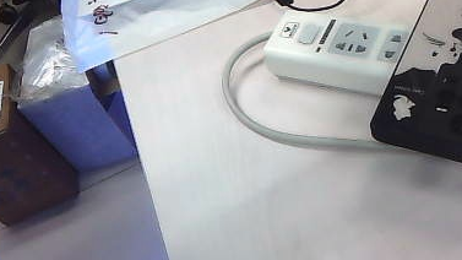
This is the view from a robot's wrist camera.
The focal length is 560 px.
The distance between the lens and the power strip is 0.45 meters.
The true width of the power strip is 0.06 meters.
